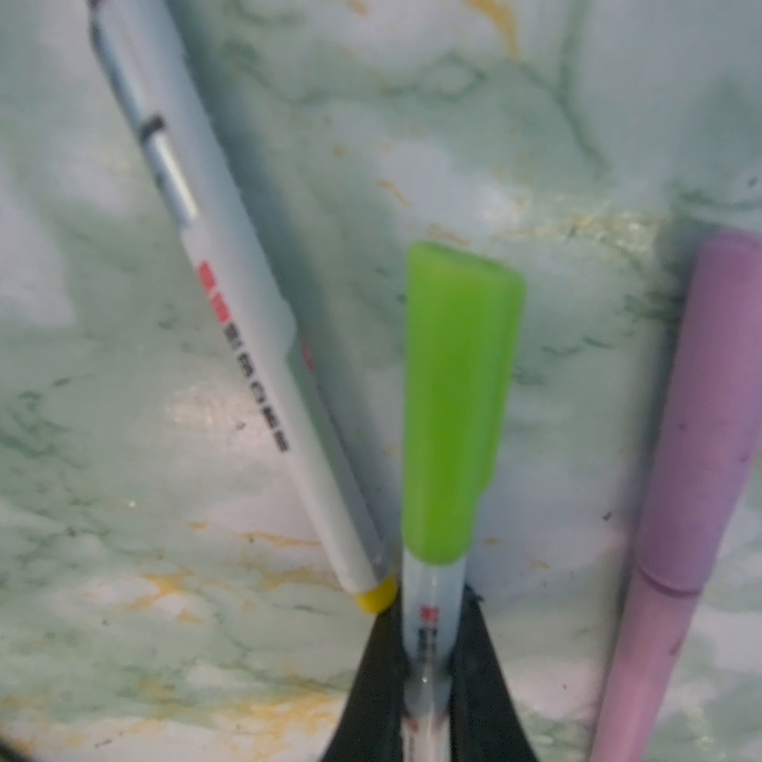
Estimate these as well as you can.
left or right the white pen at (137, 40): left
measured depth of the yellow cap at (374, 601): 8 cm
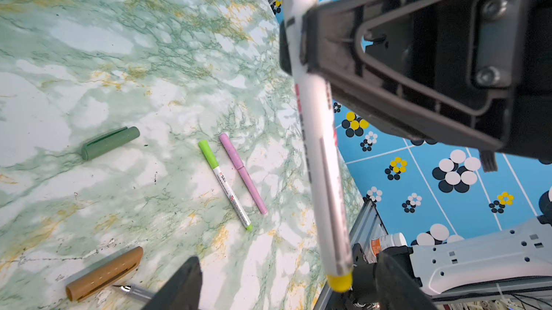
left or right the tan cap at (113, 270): left
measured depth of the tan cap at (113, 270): 22 cm
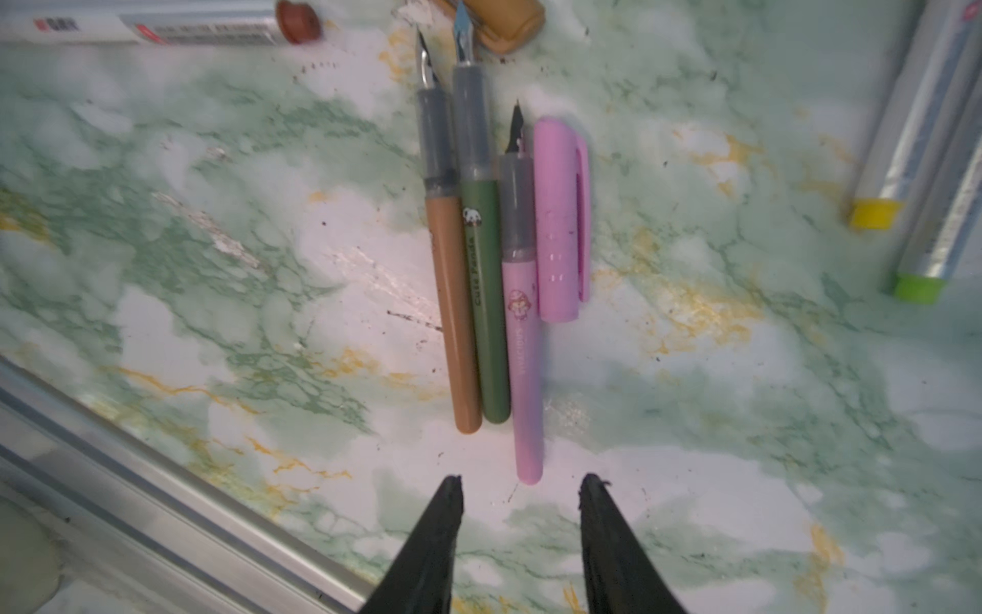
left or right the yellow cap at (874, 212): right
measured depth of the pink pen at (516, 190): 11 cm
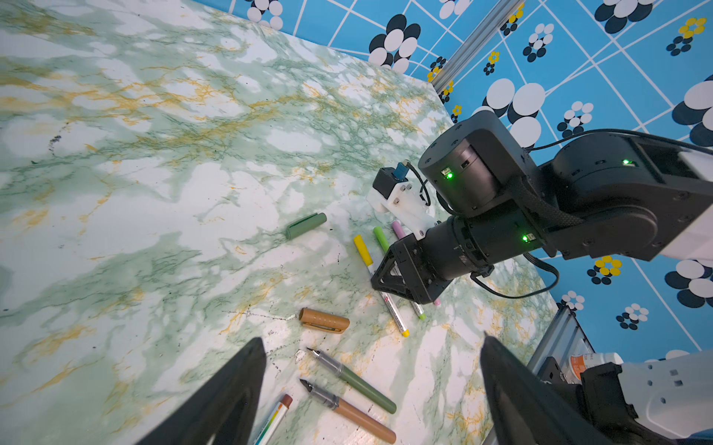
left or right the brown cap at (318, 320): left
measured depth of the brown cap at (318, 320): 27 cm
